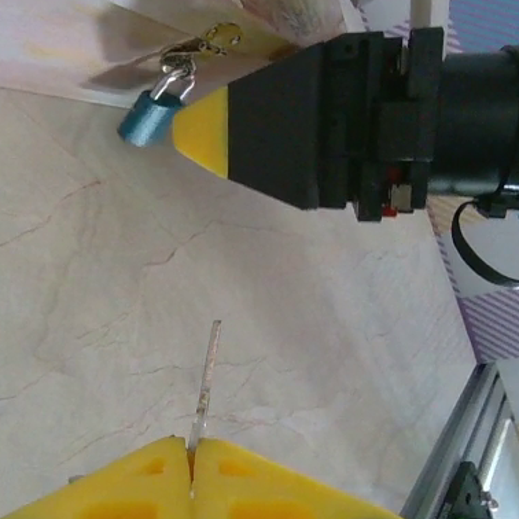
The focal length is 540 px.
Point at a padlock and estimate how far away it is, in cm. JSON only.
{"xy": [143, 128], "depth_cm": 25.7}
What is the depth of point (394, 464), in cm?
40.9
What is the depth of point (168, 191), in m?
0.29
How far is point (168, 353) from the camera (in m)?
0.26
